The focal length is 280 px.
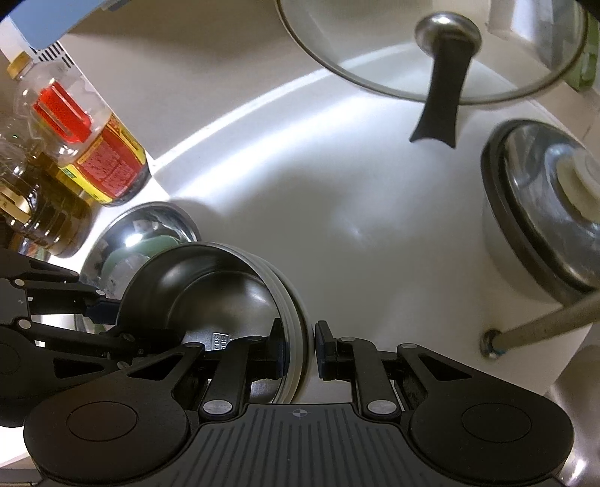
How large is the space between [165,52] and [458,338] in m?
0.401

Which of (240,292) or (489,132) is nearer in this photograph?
(240,292)

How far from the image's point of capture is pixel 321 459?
1.60 inches

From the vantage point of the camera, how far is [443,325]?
228mm

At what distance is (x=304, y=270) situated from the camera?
277 millimetres

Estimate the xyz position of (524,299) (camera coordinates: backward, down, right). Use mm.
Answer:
(-215, 47, 238)

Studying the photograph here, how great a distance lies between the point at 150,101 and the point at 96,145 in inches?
4.34

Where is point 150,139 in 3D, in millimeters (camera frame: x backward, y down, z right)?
(-278, -136, -170)

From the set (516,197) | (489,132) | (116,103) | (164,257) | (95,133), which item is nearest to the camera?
(164,257)

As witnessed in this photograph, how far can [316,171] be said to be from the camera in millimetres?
321

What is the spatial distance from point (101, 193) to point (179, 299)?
302mm

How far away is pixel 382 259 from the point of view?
0.265 m

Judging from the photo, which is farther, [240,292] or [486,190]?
[486,190]

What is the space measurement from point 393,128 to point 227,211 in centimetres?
23.8

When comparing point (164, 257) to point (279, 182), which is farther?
point (279, 182)

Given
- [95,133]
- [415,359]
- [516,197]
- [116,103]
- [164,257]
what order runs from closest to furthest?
1. [415,359]
2. [164,257]
3. [516,197]
4. [116,103]
5. [95,133]

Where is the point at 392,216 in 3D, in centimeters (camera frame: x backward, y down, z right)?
(-28.0, -4.0, 10.3)

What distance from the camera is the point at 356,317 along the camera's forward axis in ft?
0.818

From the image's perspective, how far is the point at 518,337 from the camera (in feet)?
0.517

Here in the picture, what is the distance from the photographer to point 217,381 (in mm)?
65

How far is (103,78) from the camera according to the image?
0.614 ft

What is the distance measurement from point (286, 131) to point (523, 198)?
0.974 ft

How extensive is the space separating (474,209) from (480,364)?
167 millimetres
